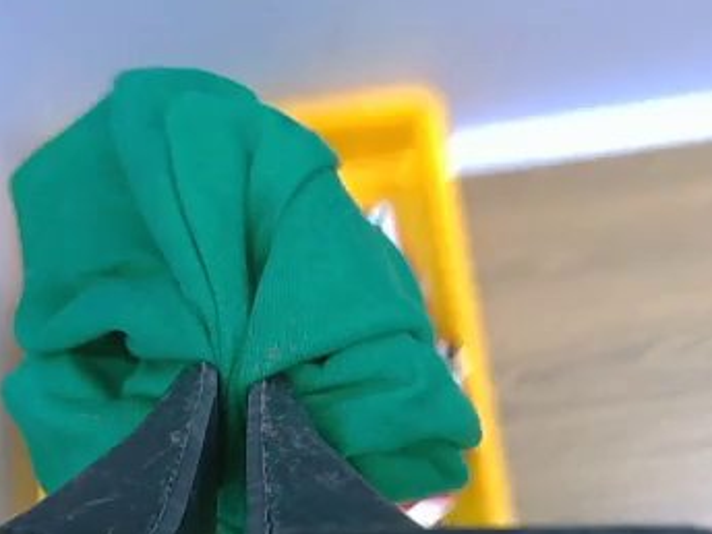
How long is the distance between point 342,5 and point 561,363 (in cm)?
25.6

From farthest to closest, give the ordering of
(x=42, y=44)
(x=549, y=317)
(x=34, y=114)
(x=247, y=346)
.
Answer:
(x=549, y=317) → (x=34, y=114) → (x=42, y=44) → (x=247, y=346)

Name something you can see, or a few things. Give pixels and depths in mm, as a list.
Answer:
- yellow bin [402,129]: 517 mm
- bright green t-shirt [224,243]: 131 mm

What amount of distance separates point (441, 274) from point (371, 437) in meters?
0.346

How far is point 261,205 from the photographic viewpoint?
136 millimetres

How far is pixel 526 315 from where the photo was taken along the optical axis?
532 millimetres

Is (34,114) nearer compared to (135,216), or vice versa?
(135,216)

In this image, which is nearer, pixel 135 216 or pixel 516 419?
pixel 135 216

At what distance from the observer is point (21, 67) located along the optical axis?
43.1 centimetres

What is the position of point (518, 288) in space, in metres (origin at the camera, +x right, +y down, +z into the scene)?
(0.104, 0.015, 0.539)

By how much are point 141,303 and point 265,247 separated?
0.075 feet

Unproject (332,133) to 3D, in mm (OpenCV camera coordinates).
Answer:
(-16, -83, 513)

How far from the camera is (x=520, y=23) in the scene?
0.459 m

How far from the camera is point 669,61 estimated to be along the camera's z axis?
51.4 centimetres

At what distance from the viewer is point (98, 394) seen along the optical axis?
13.6 cm

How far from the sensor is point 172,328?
13.3cm

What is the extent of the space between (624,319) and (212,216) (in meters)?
0.444

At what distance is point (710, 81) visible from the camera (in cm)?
54.5
